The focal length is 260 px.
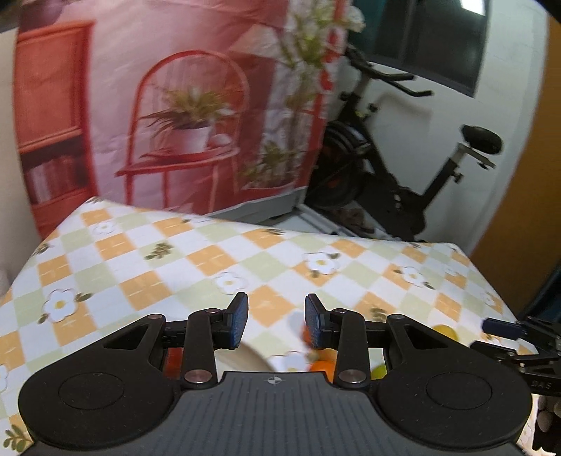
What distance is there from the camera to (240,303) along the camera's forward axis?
5.04 inches

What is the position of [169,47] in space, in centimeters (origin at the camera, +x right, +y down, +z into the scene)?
(-28.6, -51.4, 53.4)

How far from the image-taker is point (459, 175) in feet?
3.052

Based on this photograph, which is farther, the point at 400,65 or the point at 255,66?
the point at 400,65

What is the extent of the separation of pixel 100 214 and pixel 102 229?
0.059m

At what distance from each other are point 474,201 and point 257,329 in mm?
1409

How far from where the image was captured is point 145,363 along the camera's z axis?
2.40 inches

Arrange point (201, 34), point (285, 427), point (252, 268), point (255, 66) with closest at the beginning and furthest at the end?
point (285, 427), point (252, 268), point (201, 34), point (255, 66)

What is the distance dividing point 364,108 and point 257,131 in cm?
61.1

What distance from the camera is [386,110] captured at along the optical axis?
1305 mm

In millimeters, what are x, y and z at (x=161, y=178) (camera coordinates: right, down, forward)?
(-359, -187, 766)

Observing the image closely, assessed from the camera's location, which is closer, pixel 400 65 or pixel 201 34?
pixel 201 34

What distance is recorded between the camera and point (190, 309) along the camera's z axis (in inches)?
11.88

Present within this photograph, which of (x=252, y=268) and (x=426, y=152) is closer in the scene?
(x=252, y=268)

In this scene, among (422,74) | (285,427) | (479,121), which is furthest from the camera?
(422,74)

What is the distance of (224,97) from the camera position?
0.764 metres

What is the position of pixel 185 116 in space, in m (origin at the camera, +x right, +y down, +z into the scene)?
(-0.273, -0.364, 0.706)

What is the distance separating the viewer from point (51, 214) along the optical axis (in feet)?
1.702

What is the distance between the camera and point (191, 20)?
51.7 centimetres

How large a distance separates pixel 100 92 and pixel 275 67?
0.617 m

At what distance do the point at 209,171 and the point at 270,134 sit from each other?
0.303 m

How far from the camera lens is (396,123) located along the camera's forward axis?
50.75 inches

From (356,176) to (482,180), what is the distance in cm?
72.8
